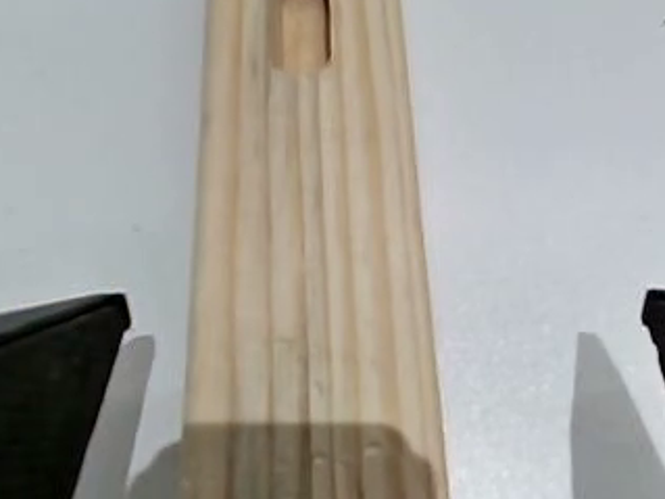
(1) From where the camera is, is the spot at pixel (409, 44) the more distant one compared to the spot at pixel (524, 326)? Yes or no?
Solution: yes
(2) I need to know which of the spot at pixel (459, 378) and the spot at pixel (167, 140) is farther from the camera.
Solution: The spot at pixel (167, 140).
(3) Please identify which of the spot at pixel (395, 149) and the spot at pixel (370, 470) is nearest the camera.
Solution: That's the spot at pixel (370, 470).
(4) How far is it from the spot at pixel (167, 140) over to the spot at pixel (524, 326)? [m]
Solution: ~0.079 meters
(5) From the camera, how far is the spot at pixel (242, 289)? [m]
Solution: 0.097 meters, roughly.
